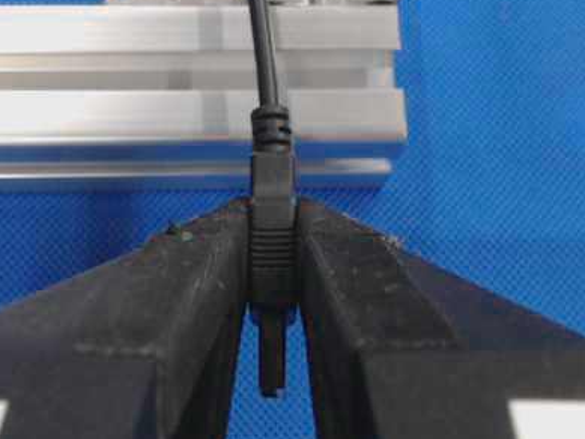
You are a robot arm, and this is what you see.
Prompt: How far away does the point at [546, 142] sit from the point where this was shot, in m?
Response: 0.210 metres

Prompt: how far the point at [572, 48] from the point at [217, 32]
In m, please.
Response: 0.085 metres

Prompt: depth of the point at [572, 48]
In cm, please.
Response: 21.8 centimetres

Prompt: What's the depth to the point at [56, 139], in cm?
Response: 17.6 centimetres

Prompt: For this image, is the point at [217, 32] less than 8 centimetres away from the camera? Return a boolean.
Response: false

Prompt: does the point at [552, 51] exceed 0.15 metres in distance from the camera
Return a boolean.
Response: true

